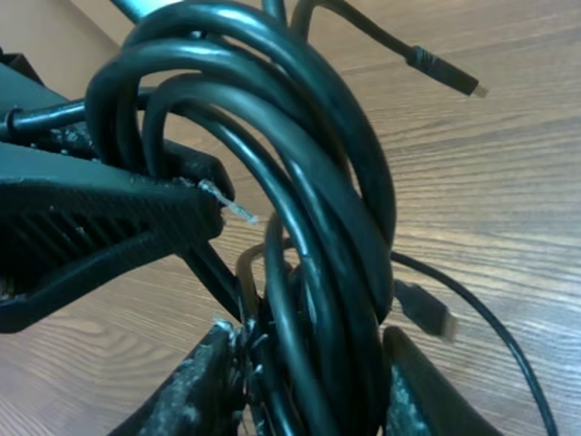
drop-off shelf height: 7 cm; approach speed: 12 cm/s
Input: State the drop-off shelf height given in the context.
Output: 7 cm
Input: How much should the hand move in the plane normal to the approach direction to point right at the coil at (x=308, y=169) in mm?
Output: 1mm to the left / 43mm up
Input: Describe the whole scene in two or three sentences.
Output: A thick bundle of looped dark cable fills the middle of the view, with a dark gripper-like part reaching in from the left. Thinner cables with connector ends lie around it on a wood-grain surface. Blurry dark shapes, likely gripper fingers, show at the bottom edge.
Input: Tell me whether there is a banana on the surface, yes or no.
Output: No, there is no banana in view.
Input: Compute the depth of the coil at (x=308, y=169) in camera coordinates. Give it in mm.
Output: 71mm
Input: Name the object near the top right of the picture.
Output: It is a dark cable ending in a small plug with a metal tip.
